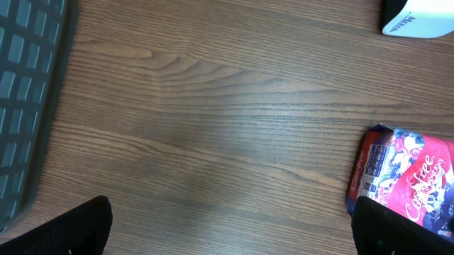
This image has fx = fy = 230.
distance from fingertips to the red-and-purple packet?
roughly 26.9 cm
